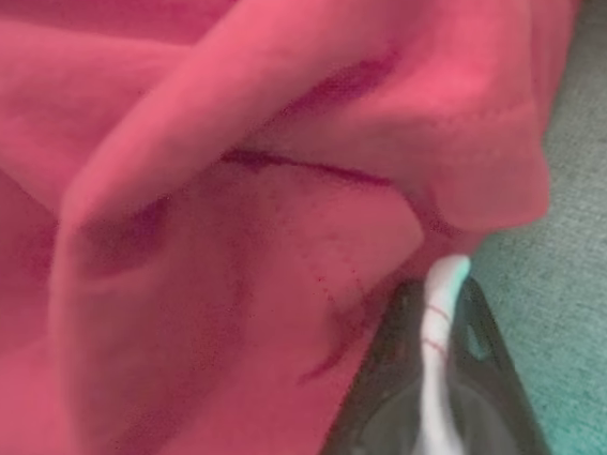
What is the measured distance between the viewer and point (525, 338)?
0.324ft

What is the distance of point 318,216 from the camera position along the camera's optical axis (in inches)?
3.66

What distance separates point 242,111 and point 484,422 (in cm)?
5.5

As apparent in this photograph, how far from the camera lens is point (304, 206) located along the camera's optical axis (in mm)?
94

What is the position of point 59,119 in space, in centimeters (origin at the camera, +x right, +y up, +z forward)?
(-4.2, 1.9, 10.5)

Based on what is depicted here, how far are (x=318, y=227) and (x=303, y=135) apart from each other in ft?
0.051

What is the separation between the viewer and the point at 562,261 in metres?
0.102

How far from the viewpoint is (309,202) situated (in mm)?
94

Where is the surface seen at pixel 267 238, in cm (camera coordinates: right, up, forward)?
(-0.6, -0.2, 9.6)

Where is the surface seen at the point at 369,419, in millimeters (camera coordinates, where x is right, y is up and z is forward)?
(9, -26, 70)

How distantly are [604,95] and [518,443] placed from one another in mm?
92

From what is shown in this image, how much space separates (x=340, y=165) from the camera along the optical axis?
92 mm

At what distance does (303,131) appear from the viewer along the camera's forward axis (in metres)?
0.089

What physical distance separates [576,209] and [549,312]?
0.080ft

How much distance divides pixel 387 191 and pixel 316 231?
1.4 cm

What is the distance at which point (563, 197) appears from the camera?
4.24 inches

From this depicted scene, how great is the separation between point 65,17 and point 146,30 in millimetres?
15

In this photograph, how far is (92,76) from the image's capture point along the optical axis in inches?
4.12
